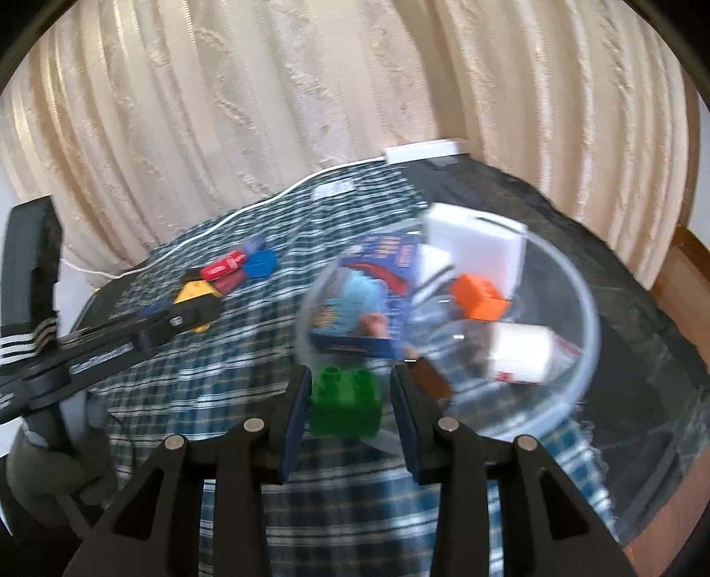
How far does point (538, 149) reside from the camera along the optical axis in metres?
0.41

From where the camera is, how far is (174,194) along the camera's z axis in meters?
0.51

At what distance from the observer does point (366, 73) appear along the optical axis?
1.293 feet

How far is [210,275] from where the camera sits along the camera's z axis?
0.32m

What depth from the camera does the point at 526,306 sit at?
0.19 metres

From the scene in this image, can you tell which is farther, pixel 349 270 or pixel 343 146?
pixel 343 146

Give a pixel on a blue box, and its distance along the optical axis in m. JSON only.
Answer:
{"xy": [364, 306], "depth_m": 0.170}

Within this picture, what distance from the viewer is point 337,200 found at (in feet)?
1.42

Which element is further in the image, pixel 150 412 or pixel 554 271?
pixel 150 412

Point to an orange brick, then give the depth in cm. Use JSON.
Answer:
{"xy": [479, 297], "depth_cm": 17.5}

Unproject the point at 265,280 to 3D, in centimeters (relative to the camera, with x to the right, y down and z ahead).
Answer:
(-10.5, -2.8, 32.5)

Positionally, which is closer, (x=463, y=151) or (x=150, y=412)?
(x=150, y=412)

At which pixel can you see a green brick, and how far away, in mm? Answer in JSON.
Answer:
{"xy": [346, 402], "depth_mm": 109}

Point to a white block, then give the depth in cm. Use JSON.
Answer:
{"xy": [479, 241], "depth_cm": 19.1}

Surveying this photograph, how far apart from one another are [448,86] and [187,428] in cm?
68.5

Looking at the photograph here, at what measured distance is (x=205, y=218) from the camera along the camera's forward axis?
581mm

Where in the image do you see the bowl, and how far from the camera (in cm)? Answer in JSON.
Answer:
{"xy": [573, 382], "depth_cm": 11.0}

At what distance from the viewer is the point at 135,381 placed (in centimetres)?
25.9

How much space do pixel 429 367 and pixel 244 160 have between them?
562 mm

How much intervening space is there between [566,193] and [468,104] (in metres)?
0.41

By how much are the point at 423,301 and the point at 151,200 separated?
0.67 meters

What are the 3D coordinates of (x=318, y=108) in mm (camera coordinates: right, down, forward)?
(-62, -385, 435)
